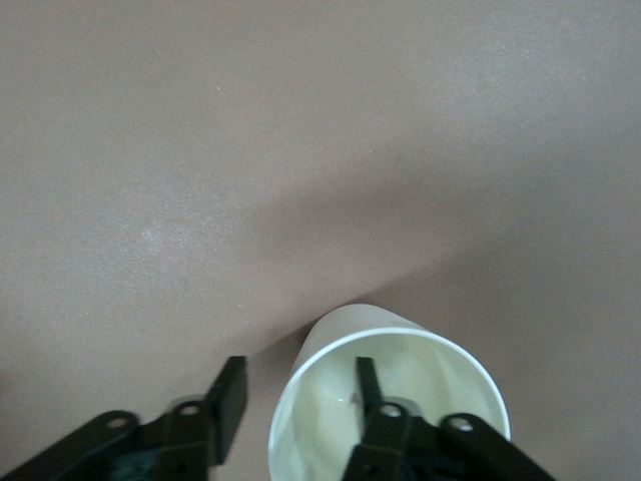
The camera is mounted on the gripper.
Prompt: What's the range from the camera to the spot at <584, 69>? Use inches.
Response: About 7.9 in.

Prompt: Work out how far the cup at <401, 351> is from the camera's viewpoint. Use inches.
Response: About 7.9 in.

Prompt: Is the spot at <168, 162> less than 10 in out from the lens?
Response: Yes.

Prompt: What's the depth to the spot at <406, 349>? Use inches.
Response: About 7.9 in.

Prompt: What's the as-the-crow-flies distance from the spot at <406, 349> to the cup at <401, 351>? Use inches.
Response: About 0.1 in.

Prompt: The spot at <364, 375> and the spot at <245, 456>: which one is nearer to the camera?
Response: The spot at <364, 375>.

